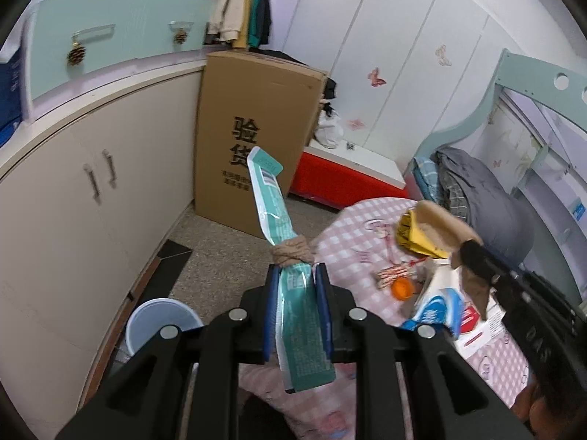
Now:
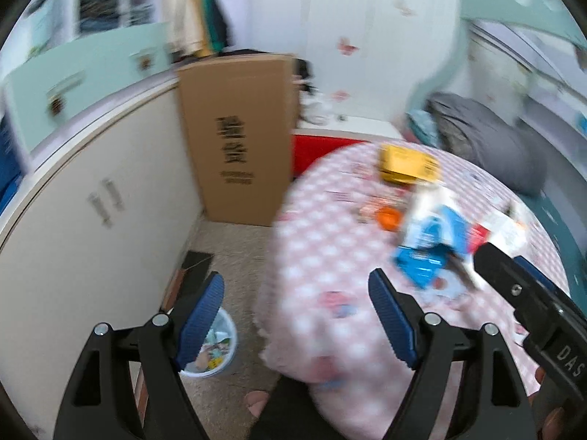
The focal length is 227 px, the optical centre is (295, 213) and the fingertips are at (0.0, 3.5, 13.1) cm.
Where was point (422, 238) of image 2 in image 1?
[427, 315]
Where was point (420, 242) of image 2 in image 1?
[425, 319]
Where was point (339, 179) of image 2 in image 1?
[362, 236]
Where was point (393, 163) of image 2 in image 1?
[415, 233]
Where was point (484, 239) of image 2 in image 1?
[475, 321]
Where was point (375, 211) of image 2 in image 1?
[390, 279]
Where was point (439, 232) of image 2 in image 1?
[444, 314]
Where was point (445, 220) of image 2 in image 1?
[449, 302]
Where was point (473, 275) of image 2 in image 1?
[460, 351]
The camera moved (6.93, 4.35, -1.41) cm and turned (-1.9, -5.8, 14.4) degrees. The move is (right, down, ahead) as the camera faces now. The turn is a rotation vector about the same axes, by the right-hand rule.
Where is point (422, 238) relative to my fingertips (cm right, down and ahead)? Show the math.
In image 1: (427, 315)
Lens distortion: too large to triangulate
Depth ≈ 21.9 cm
Right of the camera ≈ 13.9 cm
Down from the camera ≈ 2.7 cm
Offset = (right, down, depth) - fingertips = (13.9, 2.7, 21.9) - (0.0, 3.5, 13.1) = (13.9, -0.8, 8.8) cm
Between the fingers? no
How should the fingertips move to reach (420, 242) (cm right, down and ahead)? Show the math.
In image 1: (425, 319)
Lens distortion: too large to triangulate
Depth ≈ 21.9 cm
Right of the camera ≈ 13.7 cm
Down from the camera ≈ 3.2 cm
Offset = (right, down, depth) - fingertips = (13.7, 3.2, 21.9) - (0.0, 3.5, 13.1) = (13.7, -0.3, 8.8) cm
Between the fingers? no
